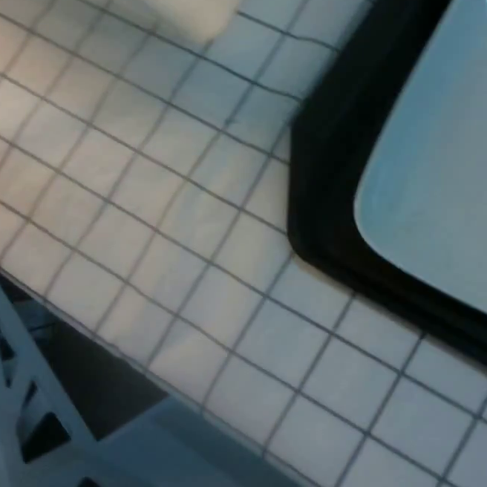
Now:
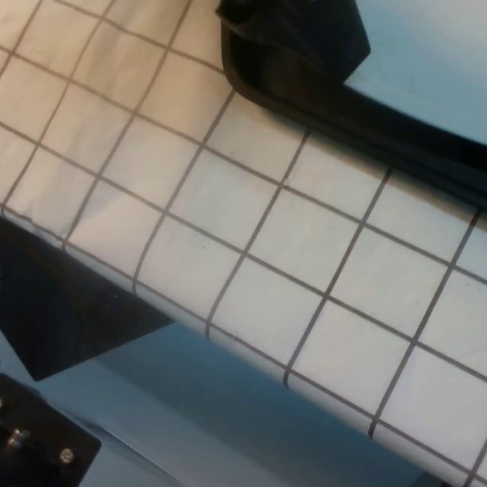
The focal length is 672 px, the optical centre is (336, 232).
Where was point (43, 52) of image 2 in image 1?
[134, 202]
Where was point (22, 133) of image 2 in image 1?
[113, 271]
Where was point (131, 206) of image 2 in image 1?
[203, 344]
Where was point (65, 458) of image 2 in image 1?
out of view
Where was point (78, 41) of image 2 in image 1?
[163, 194]
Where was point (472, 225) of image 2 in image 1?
out of view
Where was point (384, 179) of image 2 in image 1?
[421, 335]
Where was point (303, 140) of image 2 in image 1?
[351, 297]
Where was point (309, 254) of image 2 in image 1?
[354, 395]
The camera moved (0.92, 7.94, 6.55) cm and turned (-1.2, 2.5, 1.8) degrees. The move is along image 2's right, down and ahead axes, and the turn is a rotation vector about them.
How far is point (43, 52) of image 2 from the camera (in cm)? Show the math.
In image 1: (134, 202)
Lens distortion: small
Corrected for the turn = (134, 202) rotated by (1.2, -2.5, -1.8) degrees = (100, 194)
Shift in y = 194 − 52 = 142 px
Pixels from centre = 194 − 232 = -38 px
Depth = (focal length × move down − pixels from centre × move ahead) ÷ shift = (672 × 7.94 − (-38) × 6.55) ÷ 142 = (5335.68 − (-248.9)) ÷ 142 = 5584.58 ÷ 142 = 39.3 cm
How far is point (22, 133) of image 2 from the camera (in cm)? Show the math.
In image 1: (113, 271)
Lens distortion: small
Corrected for the turn = (113, 271) rotated by (1.2, -2.5, -1.8) degrees = (81, 265)
Shift in y = 265 − 133 = 132 px
Pixels from centre = 265 − 232 = 33 px
Depth = (focal length × move down − pixels from centre × move ahead) ÷ shift = (672 × 7.94 − 33 × 6.55) ÷ 132 = (5335.68 − 216.15) ÷ 132 = 5119.53 ÷ 132 = 38.8 cm
